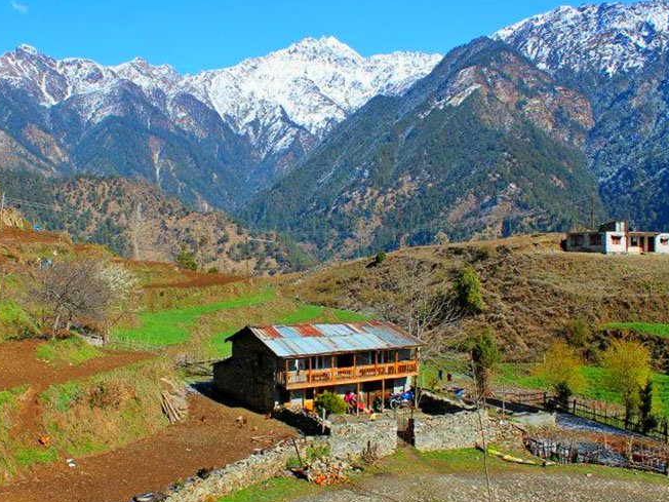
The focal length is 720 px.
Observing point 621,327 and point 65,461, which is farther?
point 621,327

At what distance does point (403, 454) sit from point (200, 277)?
42.7m

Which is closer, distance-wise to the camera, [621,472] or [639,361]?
[621,472]

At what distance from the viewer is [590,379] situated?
209 feet

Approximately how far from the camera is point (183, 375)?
45736 millimetres

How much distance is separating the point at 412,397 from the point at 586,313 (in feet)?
137

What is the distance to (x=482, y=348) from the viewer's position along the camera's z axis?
64556 mm

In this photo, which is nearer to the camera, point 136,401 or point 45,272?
point 136,401

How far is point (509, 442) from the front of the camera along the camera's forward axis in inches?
1651

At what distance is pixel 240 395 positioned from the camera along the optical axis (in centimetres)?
4200

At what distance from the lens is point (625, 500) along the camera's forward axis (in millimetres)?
33120

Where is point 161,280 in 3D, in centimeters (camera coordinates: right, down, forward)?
(-1717, 296, 7024)

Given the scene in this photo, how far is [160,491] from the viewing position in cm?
2450

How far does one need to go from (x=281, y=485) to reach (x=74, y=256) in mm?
33785

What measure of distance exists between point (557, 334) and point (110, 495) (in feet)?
204

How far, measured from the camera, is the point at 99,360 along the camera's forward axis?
112 feet

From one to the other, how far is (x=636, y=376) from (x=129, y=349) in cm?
3374

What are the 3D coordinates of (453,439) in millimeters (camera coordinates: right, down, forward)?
(6326, 10146, 39245)

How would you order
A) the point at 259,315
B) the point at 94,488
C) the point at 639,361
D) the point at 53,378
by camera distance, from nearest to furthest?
the point at 94,488
the point at 53,378
the point at 639,361
the point at 259,315

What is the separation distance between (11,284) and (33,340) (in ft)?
45.1

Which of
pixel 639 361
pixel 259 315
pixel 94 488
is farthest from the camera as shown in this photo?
pixel 259 315

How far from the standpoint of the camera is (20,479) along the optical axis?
2282 cm

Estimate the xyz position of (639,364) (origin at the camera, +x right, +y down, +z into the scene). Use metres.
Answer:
(20.75, 7.77, 50.69)
